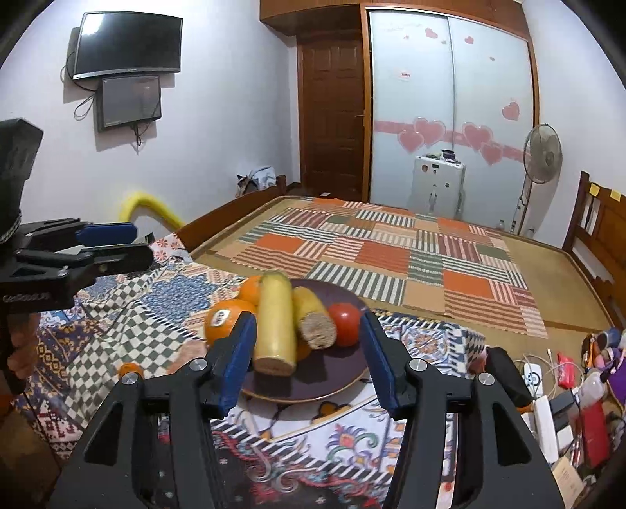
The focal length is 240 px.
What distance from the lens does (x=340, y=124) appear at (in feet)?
7.80

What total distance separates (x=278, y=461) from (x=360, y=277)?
0.60m

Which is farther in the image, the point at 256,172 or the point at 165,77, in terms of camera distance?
the point at 256,172

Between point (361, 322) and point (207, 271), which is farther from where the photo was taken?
point (207, 271)

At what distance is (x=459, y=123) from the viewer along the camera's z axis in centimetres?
142.4

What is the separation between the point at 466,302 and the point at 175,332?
0.71m

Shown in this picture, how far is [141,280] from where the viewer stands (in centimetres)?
41.0

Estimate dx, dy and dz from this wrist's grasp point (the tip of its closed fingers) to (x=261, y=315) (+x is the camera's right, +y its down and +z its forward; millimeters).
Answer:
(-42, 15, 90)

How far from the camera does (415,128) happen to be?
1.62 meters

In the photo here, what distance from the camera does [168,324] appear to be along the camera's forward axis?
0.992 feet

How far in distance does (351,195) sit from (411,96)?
1401 mm

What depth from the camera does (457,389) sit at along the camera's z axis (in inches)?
2.45

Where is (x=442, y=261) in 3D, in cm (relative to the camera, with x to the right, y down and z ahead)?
(49.4, 0.4, 77.3)

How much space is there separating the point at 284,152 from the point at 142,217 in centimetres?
189.3

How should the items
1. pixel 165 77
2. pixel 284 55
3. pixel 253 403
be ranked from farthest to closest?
pixel 284 55
pixel 165 77
pixel 253 403

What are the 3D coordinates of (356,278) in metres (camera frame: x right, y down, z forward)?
(0.151, 0.054, 0.713)

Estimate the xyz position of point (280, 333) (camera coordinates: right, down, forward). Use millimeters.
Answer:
(-22, 63, 201)

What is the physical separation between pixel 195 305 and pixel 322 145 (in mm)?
2674

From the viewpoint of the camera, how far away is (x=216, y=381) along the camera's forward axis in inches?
2.79

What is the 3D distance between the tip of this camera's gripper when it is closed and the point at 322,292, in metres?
0.21

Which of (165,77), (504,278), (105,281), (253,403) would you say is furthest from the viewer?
(165,77)

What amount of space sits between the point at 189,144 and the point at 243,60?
1027mm

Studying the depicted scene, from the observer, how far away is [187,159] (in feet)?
4.63

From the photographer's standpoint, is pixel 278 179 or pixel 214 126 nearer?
pixel 278 179

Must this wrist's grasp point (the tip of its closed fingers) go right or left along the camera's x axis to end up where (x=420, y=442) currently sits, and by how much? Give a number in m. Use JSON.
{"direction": "right", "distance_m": 0.028}

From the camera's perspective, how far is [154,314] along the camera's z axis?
1.047ft

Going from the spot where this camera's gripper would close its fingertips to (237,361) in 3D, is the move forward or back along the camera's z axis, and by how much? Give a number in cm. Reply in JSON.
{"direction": "back", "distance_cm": 4.3}
